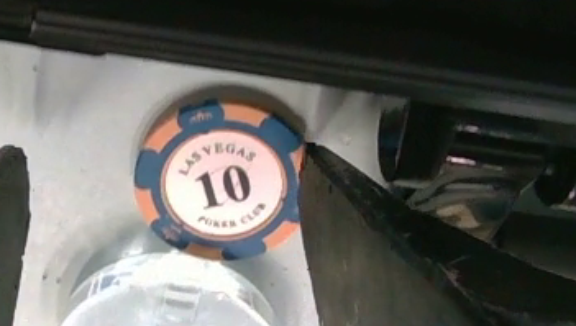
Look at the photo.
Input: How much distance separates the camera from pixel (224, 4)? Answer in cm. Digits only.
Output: 10
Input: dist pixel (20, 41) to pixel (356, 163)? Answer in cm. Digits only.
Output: 9
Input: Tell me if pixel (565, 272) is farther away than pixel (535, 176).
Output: Yes
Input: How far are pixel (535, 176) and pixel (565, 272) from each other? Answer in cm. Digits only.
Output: 4
